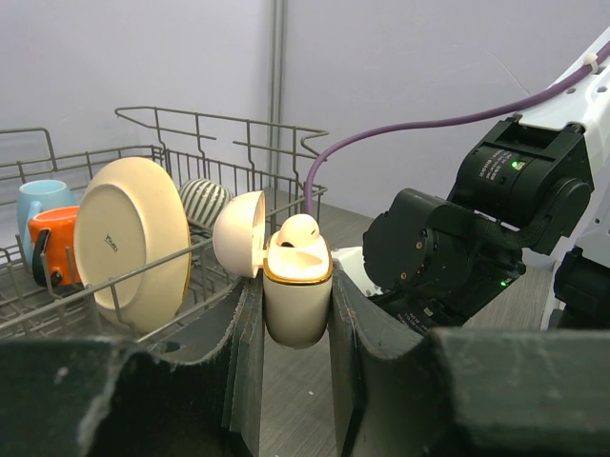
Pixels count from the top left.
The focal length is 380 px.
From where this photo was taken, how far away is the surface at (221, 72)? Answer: 85.4 cm
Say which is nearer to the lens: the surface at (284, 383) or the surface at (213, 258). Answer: the surface at (284, 383)
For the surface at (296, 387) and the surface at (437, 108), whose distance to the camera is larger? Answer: the surface at (437, 108)
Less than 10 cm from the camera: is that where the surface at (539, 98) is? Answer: no
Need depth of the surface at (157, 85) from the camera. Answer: 74.3 cm
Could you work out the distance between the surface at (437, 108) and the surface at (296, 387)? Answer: 62.4 cm
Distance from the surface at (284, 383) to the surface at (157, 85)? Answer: 62.8 cm
